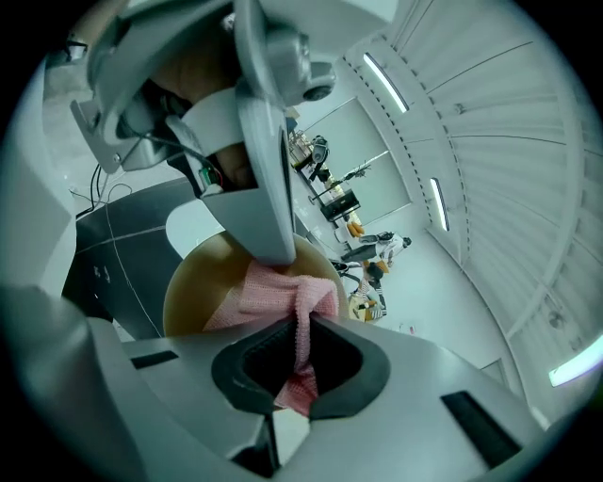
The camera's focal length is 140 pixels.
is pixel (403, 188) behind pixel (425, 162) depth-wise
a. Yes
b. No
a. Yes

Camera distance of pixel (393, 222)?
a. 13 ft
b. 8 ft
a. 13 ft

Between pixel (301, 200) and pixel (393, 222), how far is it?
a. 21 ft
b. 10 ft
b. 10 ft

